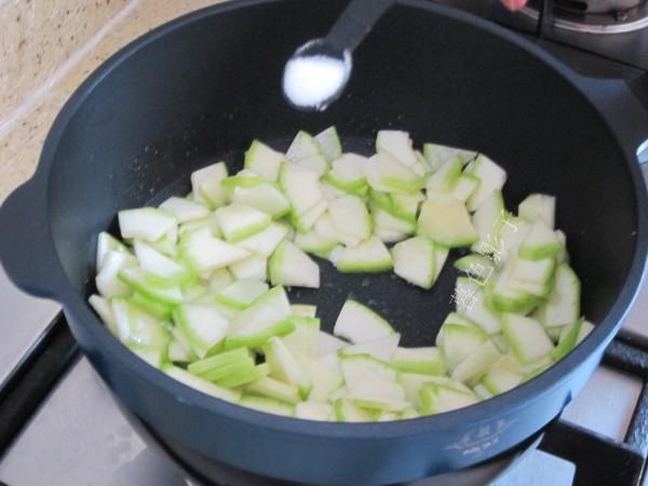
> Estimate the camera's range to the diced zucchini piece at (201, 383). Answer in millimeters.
618
